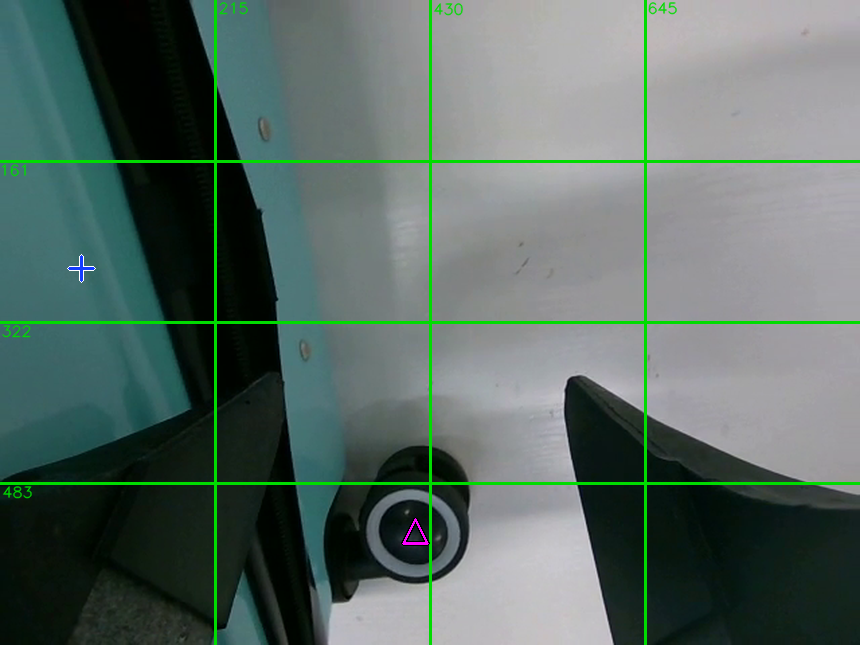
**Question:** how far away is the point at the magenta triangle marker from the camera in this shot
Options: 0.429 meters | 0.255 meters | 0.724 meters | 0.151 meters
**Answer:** 0.255 meters

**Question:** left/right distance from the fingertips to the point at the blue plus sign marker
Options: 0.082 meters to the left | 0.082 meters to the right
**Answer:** 0.082 meters to the left

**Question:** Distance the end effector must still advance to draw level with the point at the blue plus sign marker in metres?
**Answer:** 0.012 meters

